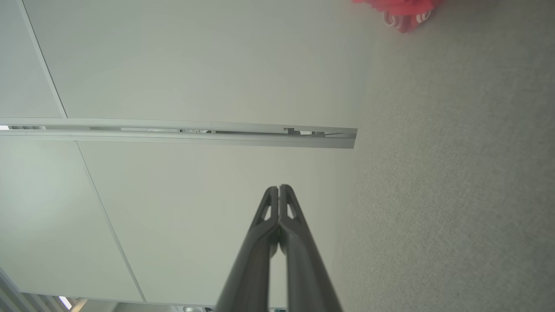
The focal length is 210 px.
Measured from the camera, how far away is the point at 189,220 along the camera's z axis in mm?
807

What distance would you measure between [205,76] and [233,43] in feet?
0.394

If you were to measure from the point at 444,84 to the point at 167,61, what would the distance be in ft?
2.087

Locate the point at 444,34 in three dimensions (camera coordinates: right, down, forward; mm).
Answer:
(147, -103, 177)

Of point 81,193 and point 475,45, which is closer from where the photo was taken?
point 475,45

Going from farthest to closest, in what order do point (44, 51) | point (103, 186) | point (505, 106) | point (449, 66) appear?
point (103, 186), point (44, 51), point (449, 66), point (505, 106)

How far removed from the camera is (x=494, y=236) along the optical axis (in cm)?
12.5

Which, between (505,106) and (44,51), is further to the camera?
(44,51)

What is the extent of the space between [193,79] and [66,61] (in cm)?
36.1

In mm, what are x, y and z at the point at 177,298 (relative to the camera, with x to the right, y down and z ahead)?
(-470, 703, 997)

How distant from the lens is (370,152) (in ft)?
1.082

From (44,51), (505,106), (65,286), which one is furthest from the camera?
(65,286)

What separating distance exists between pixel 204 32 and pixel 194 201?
553 millimetres

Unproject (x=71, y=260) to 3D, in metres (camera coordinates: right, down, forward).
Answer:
(-0.899, 0.475, 0.888)

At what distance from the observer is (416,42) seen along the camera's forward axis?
221 mm

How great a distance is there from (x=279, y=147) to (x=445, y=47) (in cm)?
53.3

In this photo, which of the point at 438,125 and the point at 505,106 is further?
the point at 438,125

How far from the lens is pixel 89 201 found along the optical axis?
76.0cm

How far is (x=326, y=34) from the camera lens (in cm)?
56.1

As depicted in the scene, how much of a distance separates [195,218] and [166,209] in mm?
109

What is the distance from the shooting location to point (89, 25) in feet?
1.768

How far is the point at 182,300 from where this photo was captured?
1.005 metres

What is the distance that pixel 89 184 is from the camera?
0.732m
